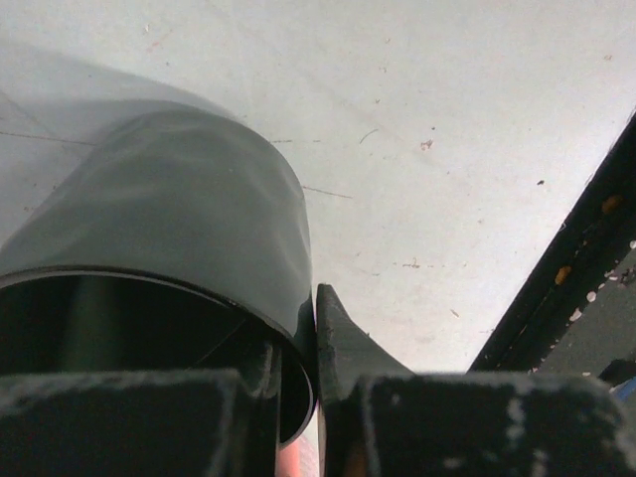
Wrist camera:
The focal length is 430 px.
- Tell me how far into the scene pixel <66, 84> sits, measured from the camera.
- 0.148 meters
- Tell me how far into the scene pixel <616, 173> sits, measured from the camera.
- 0.182 meters
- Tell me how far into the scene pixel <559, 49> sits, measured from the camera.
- 0.144 meters
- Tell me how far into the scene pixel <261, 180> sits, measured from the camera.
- 0.128 meters
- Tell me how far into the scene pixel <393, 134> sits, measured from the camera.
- 0.161 meters
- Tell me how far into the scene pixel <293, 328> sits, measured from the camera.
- 0.095 meters
